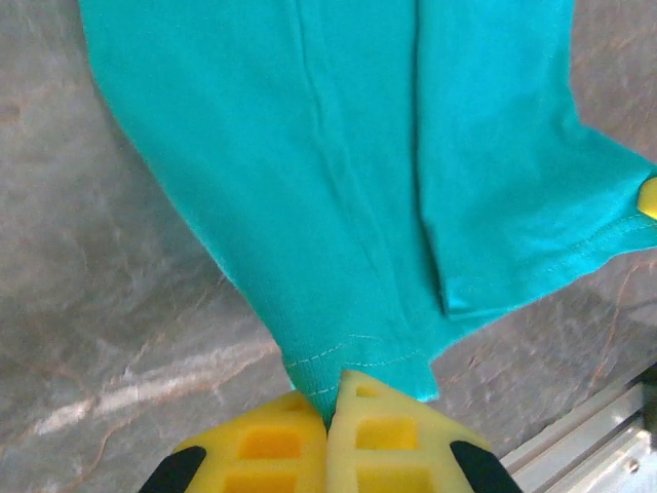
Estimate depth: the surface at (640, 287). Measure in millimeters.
It's about 298 millimeters away.

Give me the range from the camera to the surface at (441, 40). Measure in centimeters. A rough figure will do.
Estimated at 18 centimeters.

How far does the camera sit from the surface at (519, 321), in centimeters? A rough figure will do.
Estimated at 23 centimeters.

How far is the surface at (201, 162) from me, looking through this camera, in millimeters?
It's 131 millimeters away.

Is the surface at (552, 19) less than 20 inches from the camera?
Yes.

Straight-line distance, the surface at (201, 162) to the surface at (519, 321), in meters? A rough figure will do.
The distance is about 0.20 meters.

